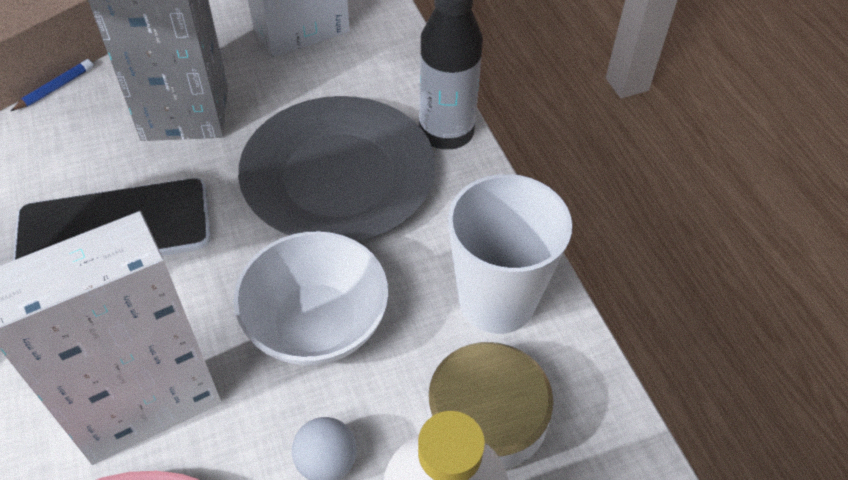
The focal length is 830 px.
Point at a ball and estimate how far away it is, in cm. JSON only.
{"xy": [324, 449], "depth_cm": 53.1}
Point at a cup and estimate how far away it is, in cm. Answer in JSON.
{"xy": [508, 239], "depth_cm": 63.5}
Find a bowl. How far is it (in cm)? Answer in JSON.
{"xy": [311, 297], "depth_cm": 64.3}
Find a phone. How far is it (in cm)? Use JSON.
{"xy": [158, 203], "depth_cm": 69.1}
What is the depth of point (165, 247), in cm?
66.4
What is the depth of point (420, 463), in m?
0.38
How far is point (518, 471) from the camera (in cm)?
56.7
